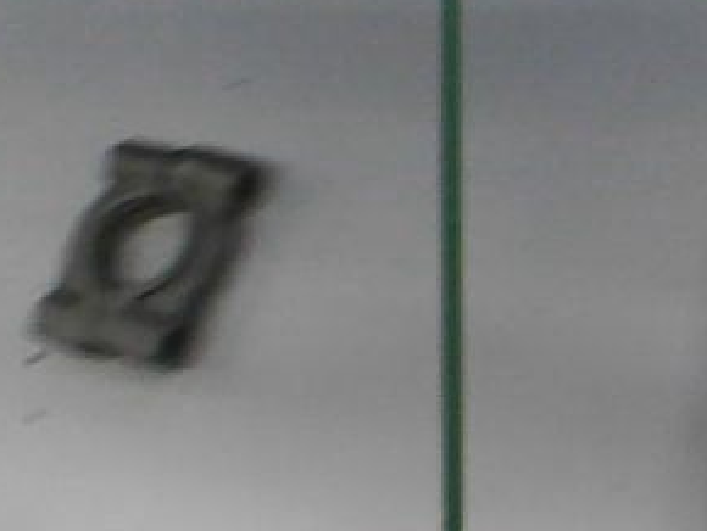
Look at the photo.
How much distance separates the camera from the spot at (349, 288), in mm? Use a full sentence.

The depth of the spot at (349, 288) is 285mm.

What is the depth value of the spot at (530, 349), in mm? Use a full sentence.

From where the picture was taken, the spot at (530, 349) is about 263mm away.

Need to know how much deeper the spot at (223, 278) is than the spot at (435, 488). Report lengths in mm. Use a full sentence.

Subtracting the depth of the spot at (435, 488) from that of the spot at (223, 278) gives 40mm.

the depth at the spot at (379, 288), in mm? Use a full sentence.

The distance from the camera to the spot at (379, 288) is 282mm.

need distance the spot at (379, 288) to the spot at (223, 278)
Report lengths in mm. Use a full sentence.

The direct distance between the spot at (379, 288) and the spot at (223, 278) works out to 41mm.

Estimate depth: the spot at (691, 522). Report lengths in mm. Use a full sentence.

The camera is separated from the spot at (691, 522) by 236mm.

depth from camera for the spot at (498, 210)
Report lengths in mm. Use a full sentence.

As far as I can tell, the spot at (498, 210) is 278mm from the camera.

